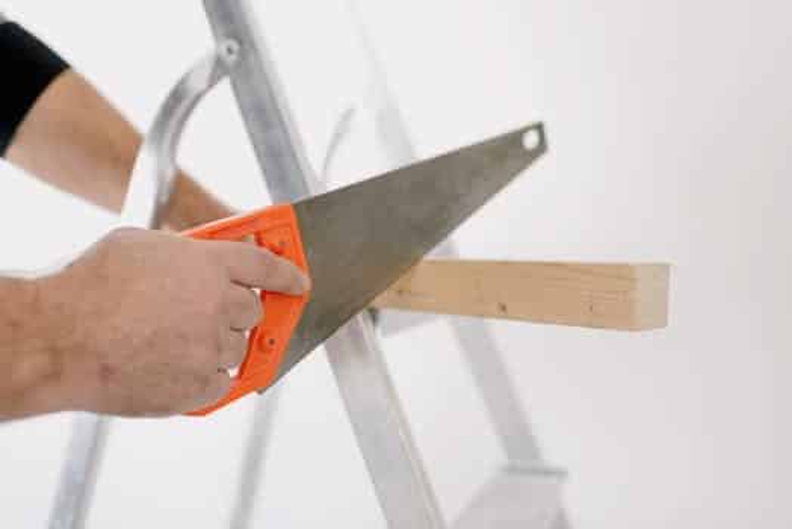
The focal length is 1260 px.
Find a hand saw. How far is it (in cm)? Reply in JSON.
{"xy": [360, 245], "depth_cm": 85.1}
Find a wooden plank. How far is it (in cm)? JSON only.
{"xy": [538, 293], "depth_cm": 85.4}
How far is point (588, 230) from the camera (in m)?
1.211
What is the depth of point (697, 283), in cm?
115.9
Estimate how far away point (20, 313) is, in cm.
71.6
